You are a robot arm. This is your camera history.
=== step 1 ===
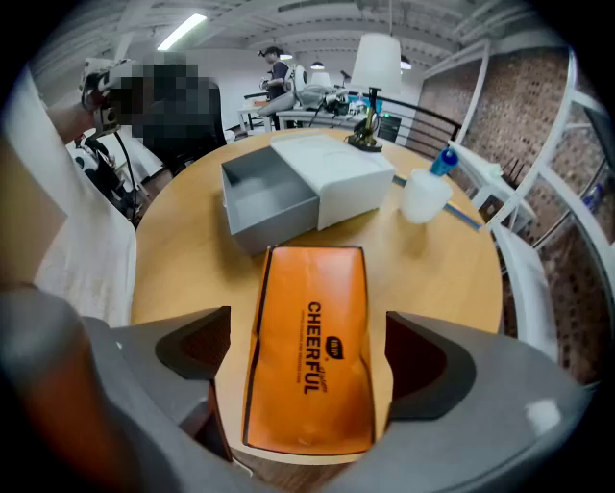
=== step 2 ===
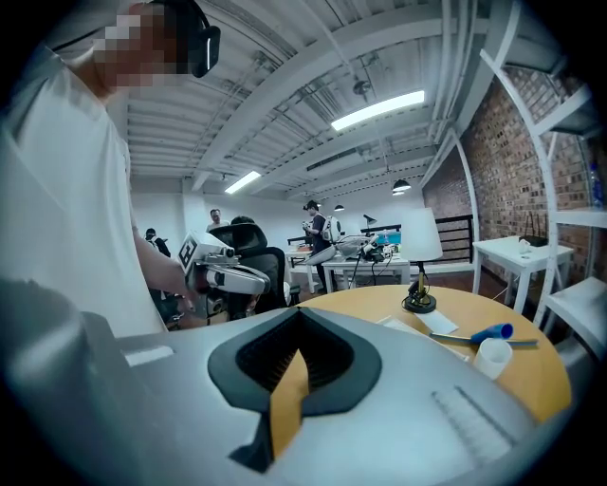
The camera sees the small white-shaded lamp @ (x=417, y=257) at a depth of 424mm.
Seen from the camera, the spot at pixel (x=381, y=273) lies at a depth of 1171mm.
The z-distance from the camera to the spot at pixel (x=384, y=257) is 1204mm.
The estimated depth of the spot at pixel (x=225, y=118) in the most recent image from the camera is 1932mm.
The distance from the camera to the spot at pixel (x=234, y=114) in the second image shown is 1643mm.
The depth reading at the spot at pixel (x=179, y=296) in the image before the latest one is 162mm.
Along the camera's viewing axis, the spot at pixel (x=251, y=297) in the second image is 232mm out.
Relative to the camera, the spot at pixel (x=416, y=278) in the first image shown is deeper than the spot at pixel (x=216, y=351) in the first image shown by 109mm.
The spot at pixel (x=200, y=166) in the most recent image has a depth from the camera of 2832mm.
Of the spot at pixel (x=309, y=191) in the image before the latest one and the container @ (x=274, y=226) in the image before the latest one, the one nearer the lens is the container @ (x=274, y=226) in the image before the latest one.
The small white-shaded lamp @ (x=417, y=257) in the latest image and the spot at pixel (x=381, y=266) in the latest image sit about 783mm from each other.
